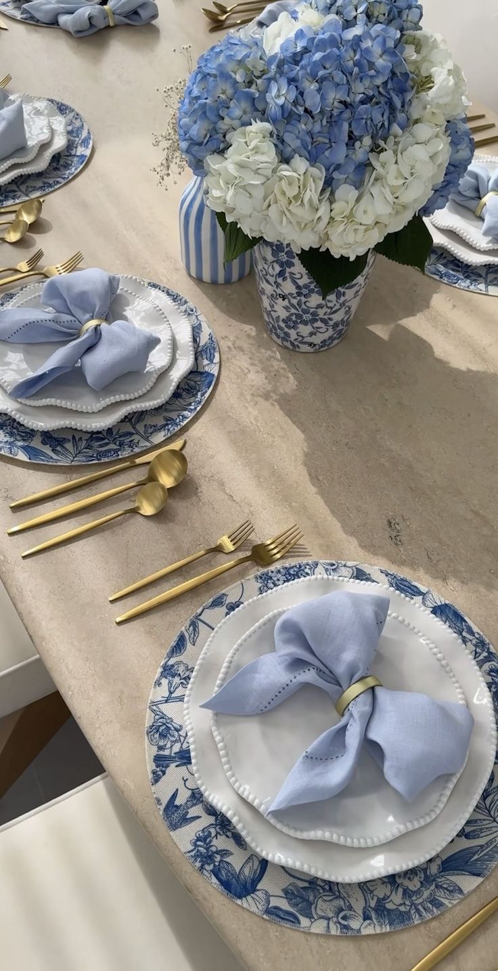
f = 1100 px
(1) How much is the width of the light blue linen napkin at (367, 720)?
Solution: 20.3 cm
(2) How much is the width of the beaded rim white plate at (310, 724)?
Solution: 20.8 cm
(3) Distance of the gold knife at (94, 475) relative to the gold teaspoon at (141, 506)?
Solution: 6.2 cm
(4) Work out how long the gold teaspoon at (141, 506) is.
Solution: 15.6 cm
